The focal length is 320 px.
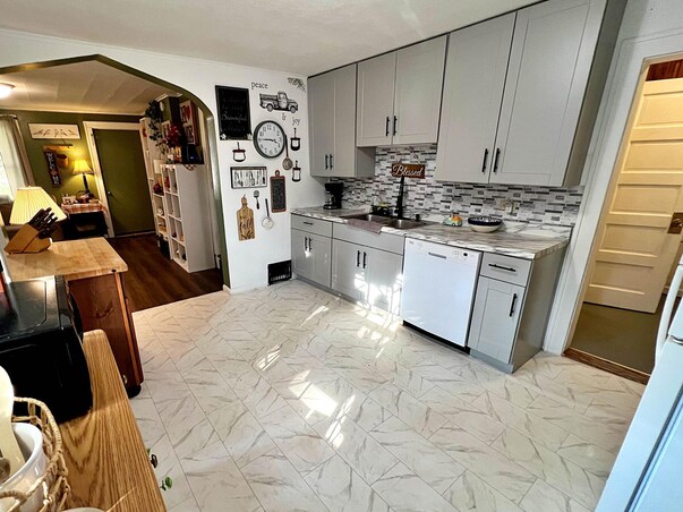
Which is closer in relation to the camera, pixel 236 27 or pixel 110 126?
pixel 236 27

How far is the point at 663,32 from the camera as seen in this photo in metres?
1.83

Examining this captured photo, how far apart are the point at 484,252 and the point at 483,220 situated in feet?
1.69

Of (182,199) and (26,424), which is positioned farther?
(182,199)

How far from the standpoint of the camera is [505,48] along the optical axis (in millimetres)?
2115

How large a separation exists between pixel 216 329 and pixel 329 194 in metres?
2.04

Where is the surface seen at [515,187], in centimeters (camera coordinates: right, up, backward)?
(140, 55, -256)

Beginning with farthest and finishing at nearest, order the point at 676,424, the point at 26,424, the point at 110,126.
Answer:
the point at 110,126, the point at 676,424, the point at 26,424

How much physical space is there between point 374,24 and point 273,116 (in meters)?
1.59

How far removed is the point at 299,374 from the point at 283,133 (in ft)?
8.52

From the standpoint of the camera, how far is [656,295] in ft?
10.1

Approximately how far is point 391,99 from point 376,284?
1691 millimetres

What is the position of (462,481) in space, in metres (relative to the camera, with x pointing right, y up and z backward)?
(0.58, -1.08, -1.52)

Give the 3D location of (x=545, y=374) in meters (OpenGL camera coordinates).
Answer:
(1.46, -0.85, -2.28)

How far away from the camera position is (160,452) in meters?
1.65

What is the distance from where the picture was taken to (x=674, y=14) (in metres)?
1.79

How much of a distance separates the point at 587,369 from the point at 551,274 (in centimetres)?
76

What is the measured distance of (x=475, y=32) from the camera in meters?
2.23

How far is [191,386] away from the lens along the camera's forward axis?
2129 millimetres

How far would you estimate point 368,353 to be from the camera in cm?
251

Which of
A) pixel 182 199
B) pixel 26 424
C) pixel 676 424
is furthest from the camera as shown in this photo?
pixel 182 199

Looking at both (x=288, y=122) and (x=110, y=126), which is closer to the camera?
(x=288, y=122)

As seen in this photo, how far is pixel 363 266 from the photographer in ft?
10.3
